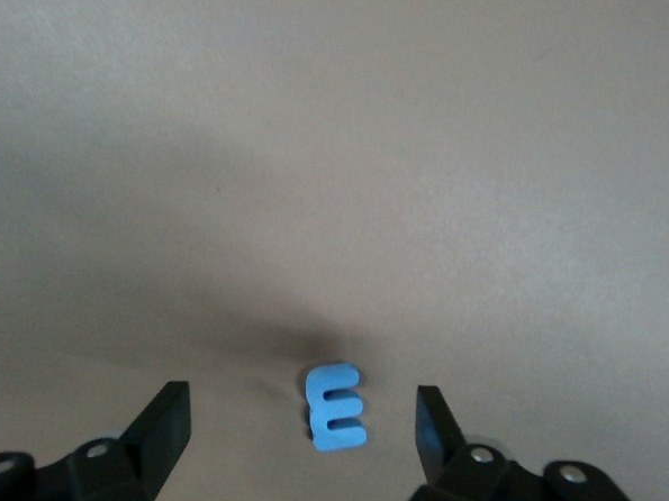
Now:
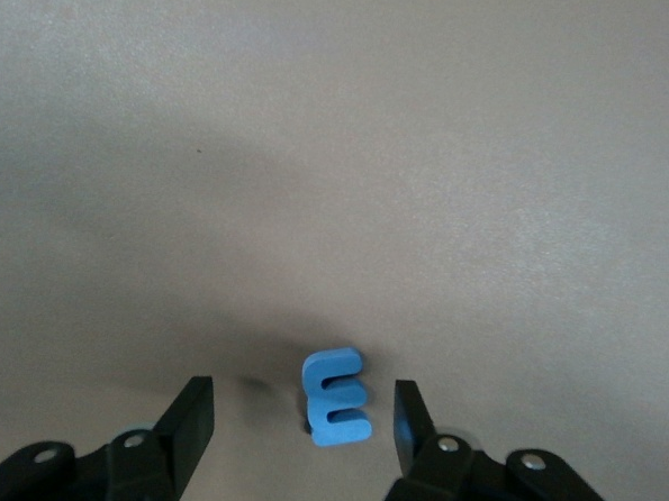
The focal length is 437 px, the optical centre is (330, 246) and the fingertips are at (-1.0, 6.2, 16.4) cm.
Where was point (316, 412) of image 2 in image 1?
[318, 420]
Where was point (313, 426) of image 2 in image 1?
[314, 432]
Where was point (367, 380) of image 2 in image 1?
[363, 392]
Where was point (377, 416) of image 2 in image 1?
[371, 424]
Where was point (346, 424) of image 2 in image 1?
[344, 431]
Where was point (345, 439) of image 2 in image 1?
[343, 445]
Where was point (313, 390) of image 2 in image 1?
[315, 400]
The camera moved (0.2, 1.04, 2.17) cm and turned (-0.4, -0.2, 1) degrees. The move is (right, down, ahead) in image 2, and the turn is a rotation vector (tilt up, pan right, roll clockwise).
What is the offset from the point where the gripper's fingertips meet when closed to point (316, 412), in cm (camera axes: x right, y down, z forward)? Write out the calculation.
Same point in image 1: (318, 420)
Lens distortion: small
Corrected for the turn = (318, 420) rotated by (0.4, 0.2, -1) degrees = (323, 417)
Disparity in x = 323 - 316 = 7 px, too small to triangulate
Estimated depth ≈ 16.9 cm
Right of the camera = (x - centre x) * depth / focal length = (316 - 330) * 16.9 / 437 = -0.5 cm
Down from the camera = (y - centre y) * depth / focal length = (412 - 246) * 16.9 / 437 = 6.4 cm
From the fingertips = (right, down, depth) - fingertips = (-0.5, 6.4, 16.9) - (-1.0, 6.2, 16.4) = (0.5, 0.2, 0.5) cm
If I closed now, would that point be between the fingertips? yes
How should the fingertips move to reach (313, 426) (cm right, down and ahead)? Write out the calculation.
Same point in image 1: (314, 432)
Lens distortion: small
Corrected for the turn = (314, 432) rotated by (0.4, 0.2, -1) degrees = (319, 429)
Disparity in x = 319 - 313 = 6 px, too small to triangulate
Estimated depth ≈ 17.0 cm
Right of the camera = (x - centre x) * depth / focal length = (313 - 330) * 17.0 / 437 = -0.7 cm
Down from the camera = (y - centre y) * depth / focal length = (426 - 246) * 17.0 / 437 = 7.0 cm
From the fingertips = (right, down, depth) - fingertips = (-0.7, 7.0, 17.0) - (-1.0, 6.2, 16.4) = (0.3, 0.8, 0.6) cm
If I closed now, would that point be between the fingertips? maybe
